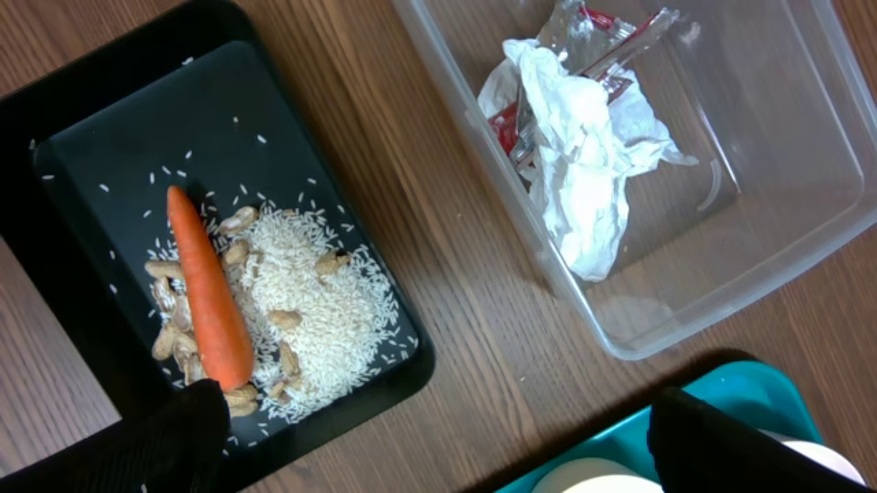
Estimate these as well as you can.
With respect to the gripper tips, the lateral displacement of the carrot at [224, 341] is 13.6 centimeters left.
To land the fingertips on the black tray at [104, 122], translate the gripper 22.1 centimeters left, 1.9 centimeters up and 22.5 centimeters forward.
The fingertips would draw even with the carrot after a forward move of 15.4 centimeters.
